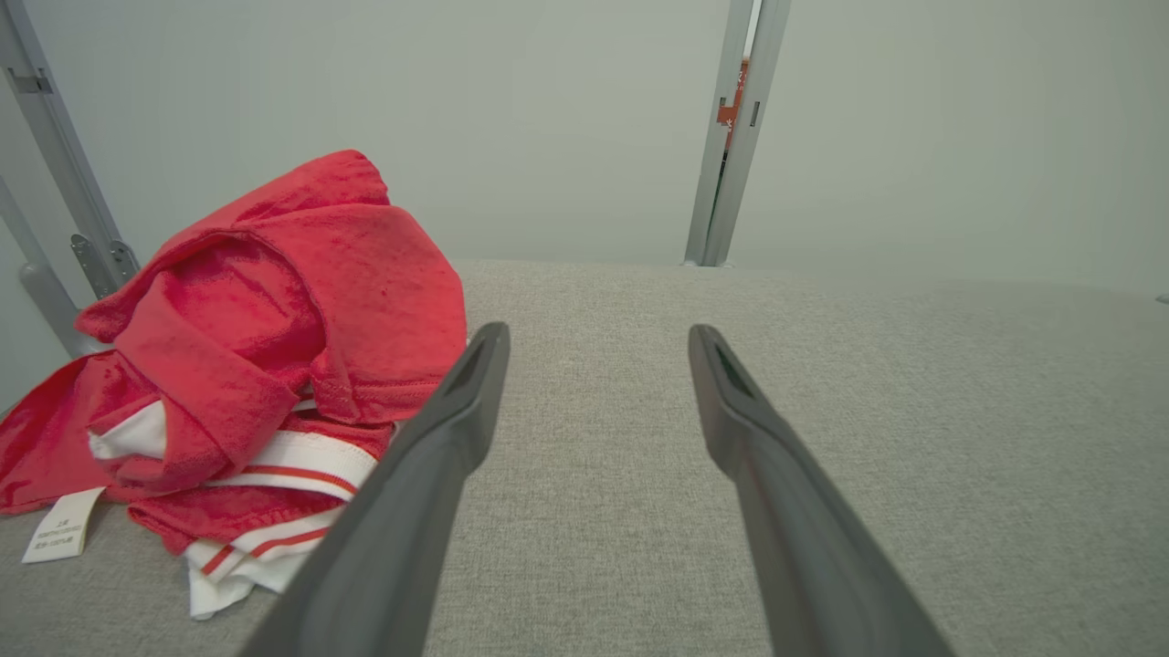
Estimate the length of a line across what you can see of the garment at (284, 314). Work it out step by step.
Actual size ≈ 16.5 cm
Edge pixels: (131, 515), (384, 186)
Apparent size = √((384 − 131)² + (515 − 186)²) = 415 px
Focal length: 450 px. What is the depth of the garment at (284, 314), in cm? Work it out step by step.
Depth = focal length × actual size ÷ apparent size = 450 × 16.5 ÷ 415 = 17.9 cm
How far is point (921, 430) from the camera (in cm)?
26.1
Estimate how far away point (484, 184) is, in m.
0.691
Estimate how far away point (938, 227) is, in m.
0.744
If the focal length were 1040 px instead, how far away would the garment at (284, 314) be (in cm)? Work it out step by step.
Depth = focal length × actual size ÷ apparent size = 1040 × 16.5 ÷ 415 = 41.3 cm
